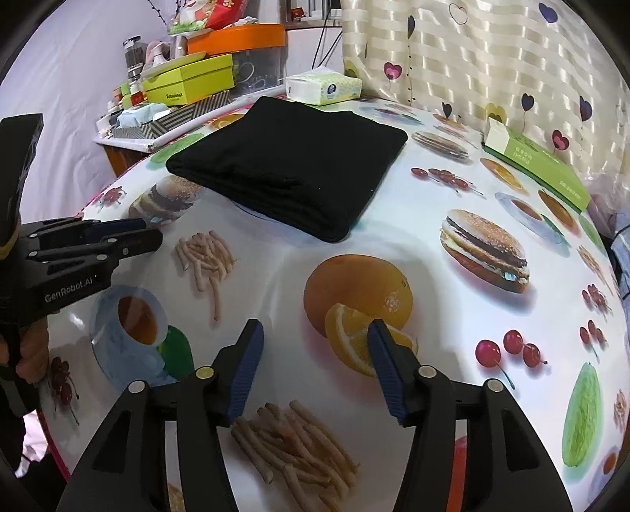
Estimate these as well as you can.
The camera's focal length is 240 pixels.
Prompt: Estimate the true distance between point (128,371) and point (368,307). Measure in cm. Round it.
Response: Estimated: 15 centimeters.

Prompt: How much more depth does point (372,135) have than point (491,311)? Measure in cm. Round it.
Response: Roughly 10 centimeters.

Prompt: Please tell me whether point (264,238) or point (368,307) is farther from the camera.
Response: It's point (264,238).

Prompt: Distance from point (503,353) to point (269,349)? Measure in cm. Round it.
Response: About 14 centimeters, straight-line.

Prompt: Does point (269,349) sit beyond the 20 centimeters mark from the camera? Yes or no?
Response: No.

Prompt: What depth would a depth sensor at the camera report for point (128,371)? Measure in cm. Round it.
Response: Roughly 10 centimeters from the viewpoint.

